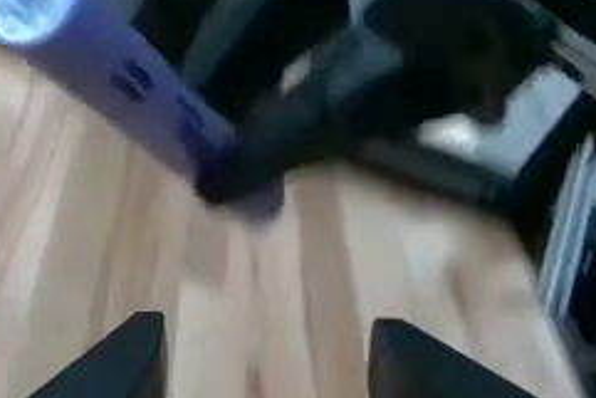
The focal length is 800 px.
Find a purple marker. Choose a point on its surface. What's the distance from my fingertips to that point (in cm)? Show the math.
Where the fingertips would meet: at (284, 359), depth ≈ 11.0 cm
Purple marker: at (53, 18), depth ≈ 13.3 cm
Ahead = object depth − fingertip depth = 13.3 − 11.0 = 2.3 cm
Right of the fingertips ≈ -3.6 cm
Down from the fingertips ≈ -5.2 cm
Total distance = √(ahead² + right² + down²) = √(2.3² + (-3.6)² + (-5.2)²) = 6.7 cm
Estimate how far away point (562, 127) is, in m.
0.68
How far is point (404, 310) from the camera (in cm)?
58.0
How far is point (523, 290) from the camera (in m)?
0.66
